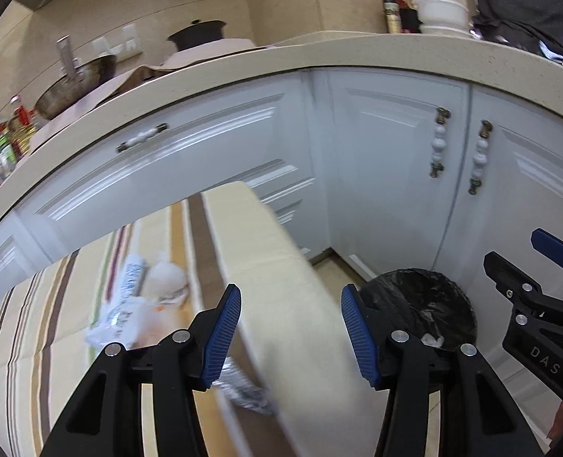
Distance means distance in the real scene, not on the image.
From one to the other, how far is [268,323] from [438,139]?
337 mm

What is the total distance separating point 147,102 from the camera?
36.8cm

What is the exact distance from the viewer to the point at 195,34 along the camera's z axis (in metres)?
0.51

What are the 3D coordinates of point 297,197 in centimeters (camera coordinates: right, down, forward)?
(4.7, -9.1, 70.0)

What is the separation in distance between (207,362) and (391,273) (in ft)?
1.55

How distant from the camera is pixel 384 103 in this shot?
1.242ft

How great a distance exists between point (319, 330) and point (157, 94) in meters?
0.47

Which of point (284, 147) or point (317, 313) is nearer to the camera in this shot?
point (317, 313)

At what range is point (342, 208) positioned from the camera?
2.300 feet

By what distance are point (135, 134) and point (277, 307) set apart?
439mm

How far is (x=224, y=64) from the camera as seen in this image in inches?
15.68

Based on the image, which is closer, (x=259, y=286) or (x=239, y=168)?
(x=259, y=286)

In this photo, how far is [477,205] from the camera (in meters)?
0.29

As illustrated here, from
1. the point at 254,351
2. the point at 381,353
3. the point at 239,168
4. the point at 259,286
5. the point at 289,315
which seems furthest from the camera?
the point at 239,168

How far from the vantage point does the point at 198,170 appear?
1.693 feet

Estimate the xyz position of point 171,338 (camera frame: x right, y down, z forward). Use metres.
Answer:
(-0.040, 0.039, 0.073)

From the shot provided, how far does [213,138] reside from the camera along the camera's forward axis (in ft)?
1.62

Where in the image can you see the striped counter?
[56, 349]
